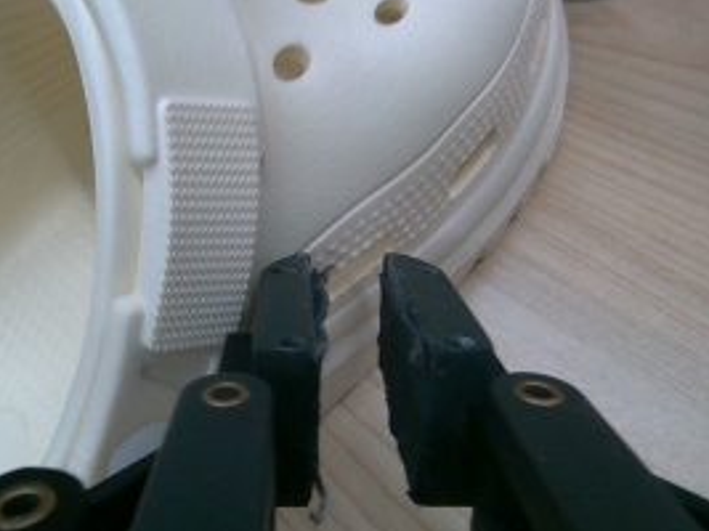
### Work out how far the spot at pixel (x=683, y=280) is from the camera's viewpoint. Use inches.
I'd estimate 5.7 inches.

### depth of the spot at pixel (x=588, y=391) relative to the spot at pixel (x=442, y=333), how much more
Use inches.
2.4 inches.

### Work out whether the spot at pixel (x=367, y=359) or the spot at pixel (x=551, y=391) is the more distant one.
The spot at pixel (x=367, y=359), by depth.

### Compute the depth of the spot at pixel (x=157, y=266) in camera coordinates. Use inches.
Around 3.2 inches.

